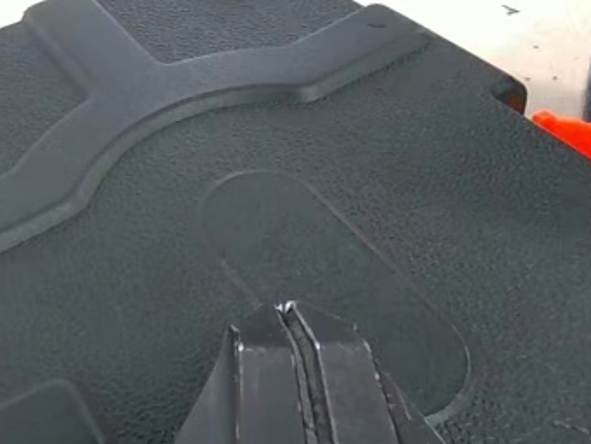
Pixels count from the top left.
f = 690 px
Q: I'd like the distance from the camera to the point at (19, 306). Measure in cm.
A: Looks like 11.6 centimeters.
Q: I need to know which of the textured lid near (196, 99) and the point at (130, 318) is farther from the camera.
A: The textured lid near (196, 99), I'd say.
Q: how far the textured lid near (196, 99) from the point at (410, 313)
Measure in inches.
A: The distance is about 2.6 inches.
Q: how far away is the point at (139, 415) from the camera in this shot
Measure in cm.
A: The camera is 10.1 centimeters from the point at (139, 415).
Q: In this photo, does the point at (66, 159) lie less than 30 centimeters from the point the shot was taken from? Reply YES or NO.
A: YES.
